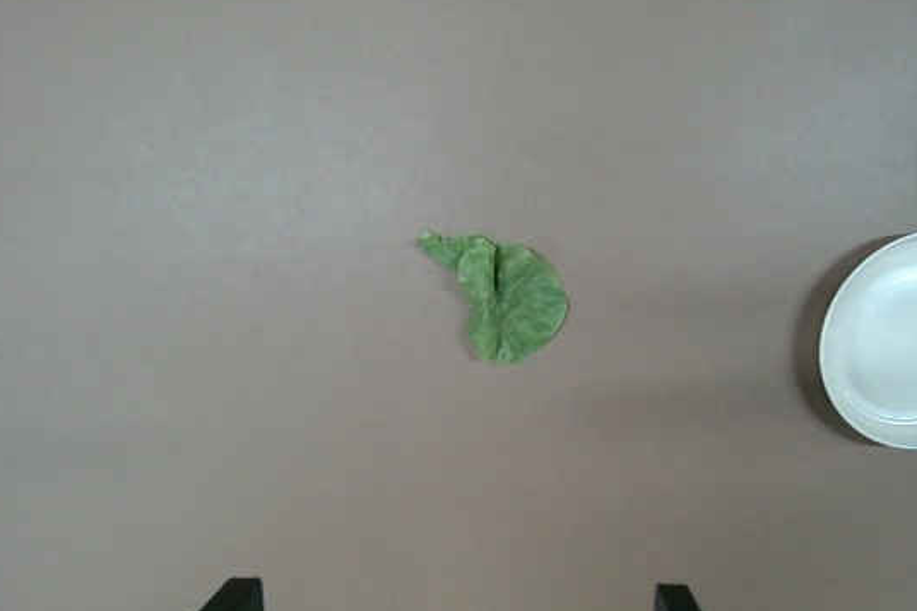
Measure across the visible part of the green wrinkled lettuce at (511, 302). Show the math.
Actual span ≈ 11.7 cm
Opposite edges: (476, 235), (535, 349)
Apparent span = sqrt((535 - 476)^2 + (349 - 235)^2) = 128 px
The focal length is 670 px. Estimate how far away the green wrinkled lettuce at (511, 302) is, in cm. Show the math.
Distance from the camera = focal length * actual span / apparent span = 670 * 11.7 / 128 = 61.2 cm
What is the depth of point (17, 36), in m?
0.57
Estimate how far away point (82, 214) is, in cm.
60.0
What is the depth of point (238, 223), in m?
0.60
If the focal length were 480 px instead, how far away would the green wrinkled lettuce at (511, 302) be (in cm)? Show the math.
Distance from the camera = focal length * actual span / apparent span = 480 * 11.7 / 128 = 43.9 cm
